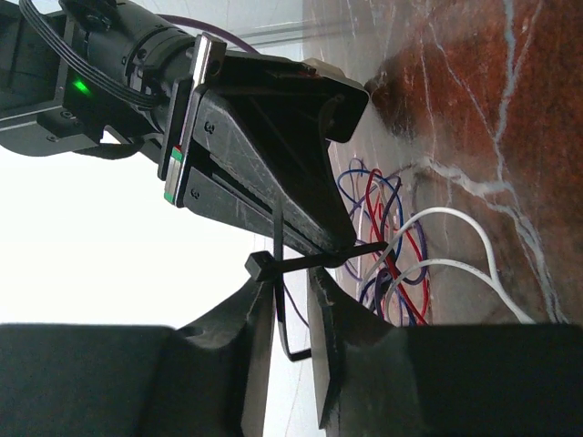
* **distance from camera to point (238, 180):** 0.146 m.
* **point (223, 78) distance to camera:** 0.151 m.
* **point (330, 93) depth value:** 0.198 m.
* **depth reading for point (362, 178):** 0.309 m.
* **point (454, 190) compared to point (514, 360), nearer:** Point (514, 360).
